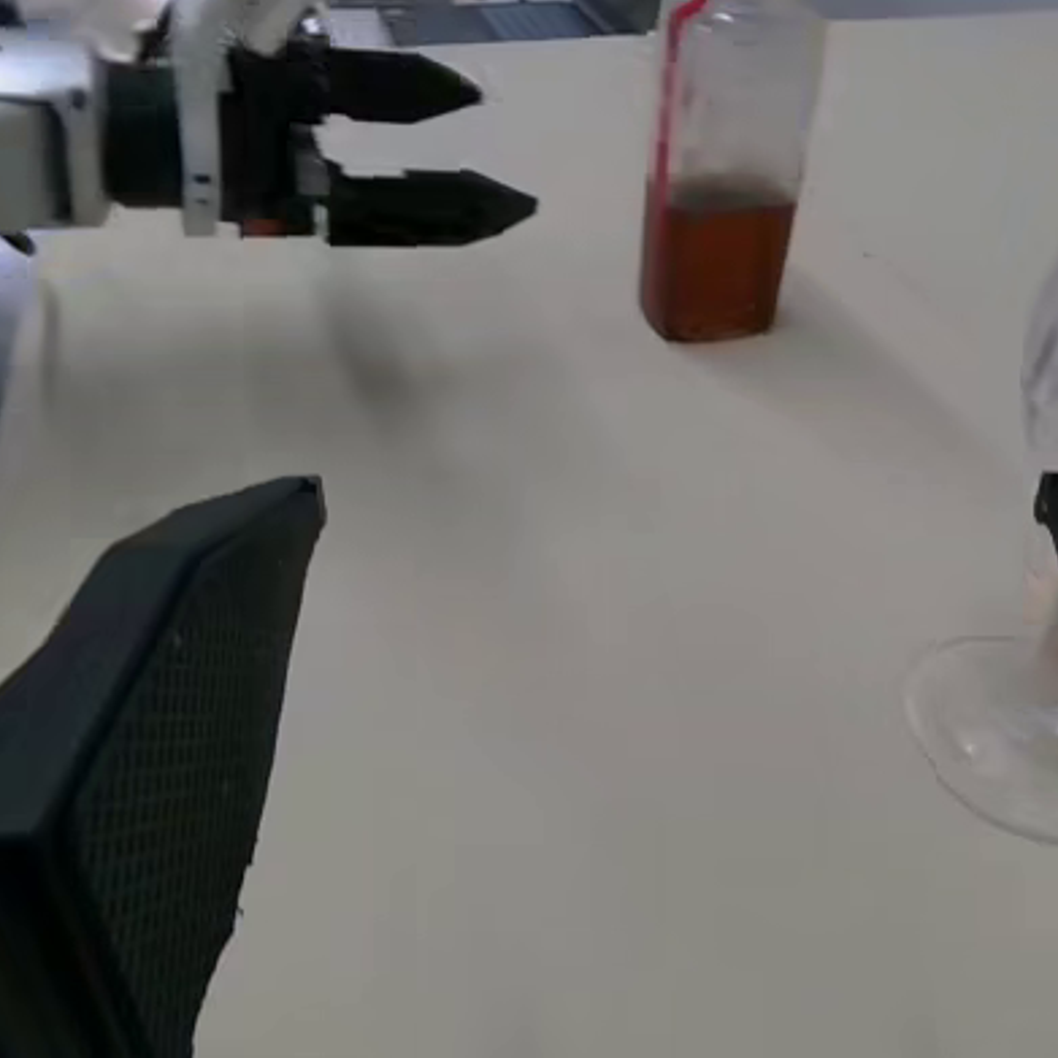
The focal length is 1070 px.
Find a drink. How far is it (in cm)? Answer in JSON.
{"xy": [718, 234], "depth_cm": 40.7}
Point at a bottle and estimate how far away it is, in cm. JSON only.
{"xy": [742, 44], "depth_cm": 36.8}
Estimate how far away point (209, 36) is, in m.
0.307
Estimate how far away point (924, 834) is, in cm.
26.5
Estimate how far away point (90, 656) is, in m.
0.066
